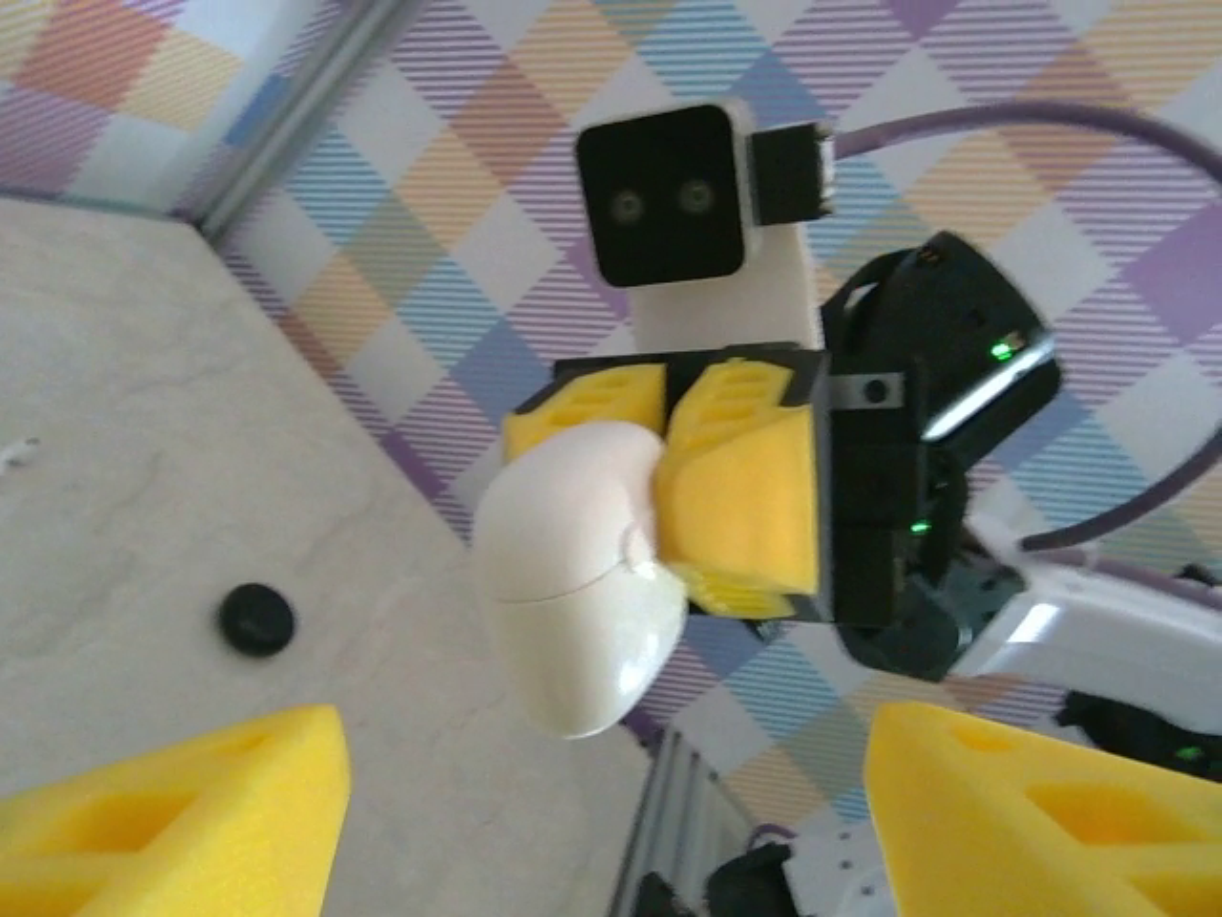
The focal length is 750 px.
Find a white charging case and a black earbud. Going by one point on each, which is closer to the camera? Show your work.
White charging case: pixel (579, 583), depth ≈ 10.1 cm
Black earbud: pixel (254, 618), depth ≈ 46.0 cm
Depths: 10.1 < 46.0
Closer to the camera: white charging case
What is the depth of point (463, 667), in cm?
61.2
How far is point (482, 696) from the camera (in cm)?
60.7
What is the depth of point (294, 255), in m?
0.810
